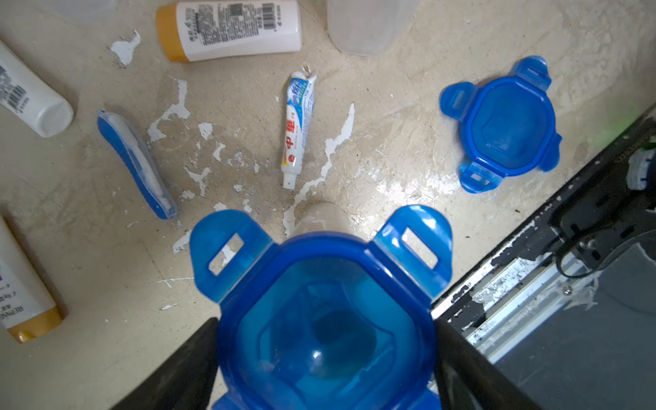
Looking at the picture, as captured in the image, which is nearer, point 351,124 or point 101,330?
point 351,124

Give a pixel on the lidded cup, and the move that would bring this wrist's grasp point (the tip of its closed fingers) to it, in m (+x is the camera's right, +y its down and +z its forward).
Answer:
[319,270], offset (-0.003, -0.027, -0.011)

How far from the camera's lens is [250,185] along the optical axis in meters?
0.230

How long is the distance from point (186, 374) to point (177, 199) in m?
0.199

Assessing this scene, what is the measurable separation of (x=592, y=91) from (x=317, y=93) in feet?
0.865

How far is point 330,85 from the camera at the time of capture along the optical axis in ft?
0.718

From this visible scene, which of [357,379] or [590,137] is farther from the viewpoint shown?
[590,137]

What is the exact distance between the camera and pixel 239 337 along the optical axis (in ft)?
0.282

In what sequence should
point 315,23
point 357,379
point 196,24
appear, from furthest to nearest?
1. point 315,23
2. point 196,24
3. point 357,379

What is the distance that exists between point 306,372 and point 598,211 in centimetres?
31.3

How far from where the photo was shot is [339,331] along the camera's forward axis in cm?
8.6

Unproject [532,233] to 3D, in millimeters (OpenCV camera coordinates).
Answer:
(212, 29, 237)

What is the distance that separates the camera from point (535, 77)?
212mm

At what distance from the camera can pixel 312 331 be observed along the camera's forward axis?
0.086m

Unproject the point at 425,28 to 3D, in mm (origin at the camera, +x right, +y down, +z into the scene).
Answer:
(92, -151, 213)

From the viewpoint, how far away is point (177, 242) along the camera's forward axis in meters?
0.236

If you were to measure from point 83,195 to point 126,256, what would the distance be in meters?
0.069

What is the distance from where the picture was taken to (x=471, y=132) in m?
0.213
